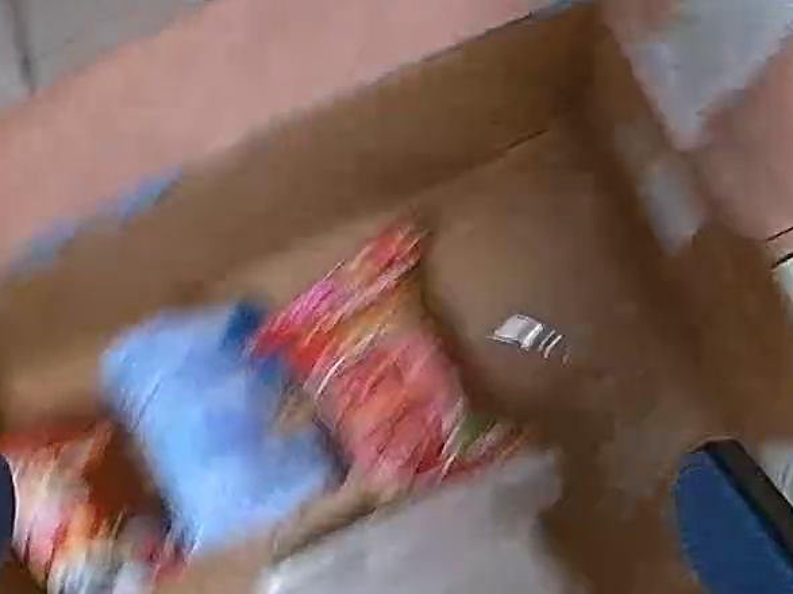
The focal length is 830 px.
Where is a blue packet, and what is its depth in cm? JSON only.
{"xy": [200, 423], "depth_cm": 34.0}
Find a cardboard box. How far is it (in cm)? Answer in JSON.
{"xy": [646, 220], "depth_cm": 33.0}
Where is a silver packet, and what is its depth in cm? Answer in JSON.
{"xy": [734, 18], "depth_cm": 35.1}
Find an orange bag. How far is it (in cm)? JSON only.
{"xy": [65, 504], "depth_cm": 33.1}
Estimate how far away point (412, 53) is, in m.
0.398
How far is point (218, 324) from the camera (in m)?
0.365
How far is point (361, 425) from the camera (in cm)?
32.6
